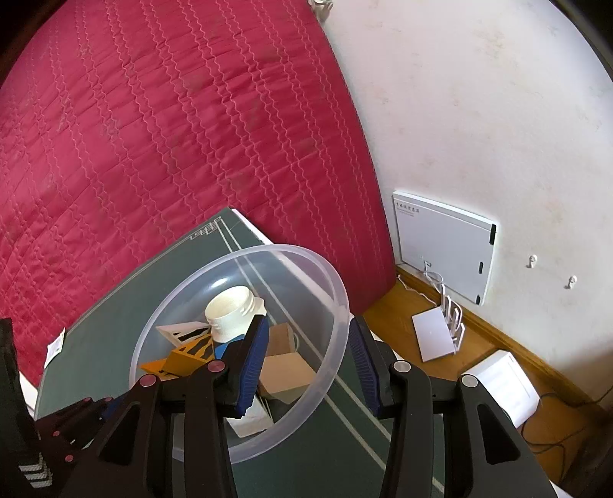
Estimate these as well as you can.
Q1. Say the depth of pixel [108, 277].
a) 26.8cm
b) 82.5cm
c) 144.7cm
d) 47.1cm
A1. d) 47.1cm

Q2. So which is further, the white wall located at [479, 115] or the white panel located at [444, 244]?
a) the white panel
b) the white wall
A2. a) the white panel

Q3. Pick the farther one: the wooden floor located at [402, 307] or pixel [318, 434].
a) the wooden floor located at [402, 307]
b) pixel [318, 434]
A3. a) the wooden floor located at [402, 307]

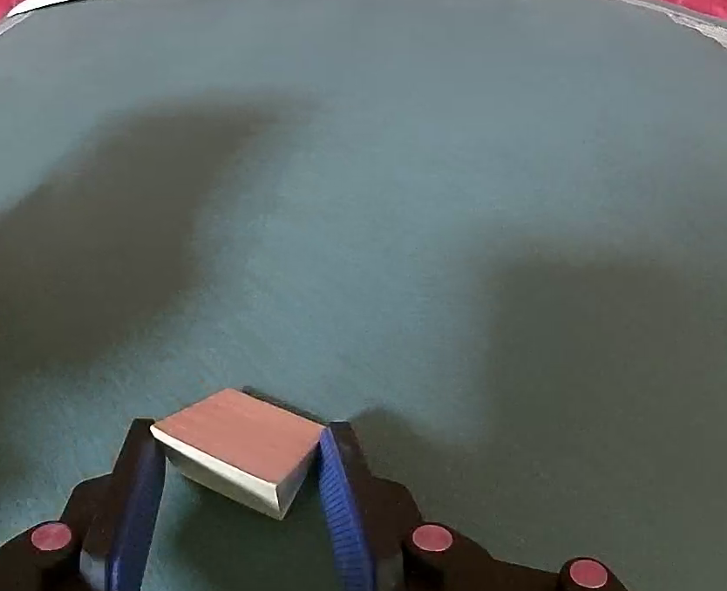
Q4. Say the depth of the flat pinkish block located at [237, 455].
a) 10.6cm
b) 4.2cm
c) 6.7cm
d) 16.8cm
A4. a) 10.6cm

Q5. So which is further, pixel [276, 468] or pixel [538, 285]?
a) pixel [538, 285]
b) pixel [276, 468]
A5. a) pixel [538, 285]

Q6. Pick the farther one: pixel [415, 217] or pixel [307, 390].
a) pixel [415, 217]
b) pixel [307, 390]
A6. a) pixel [415, 217]

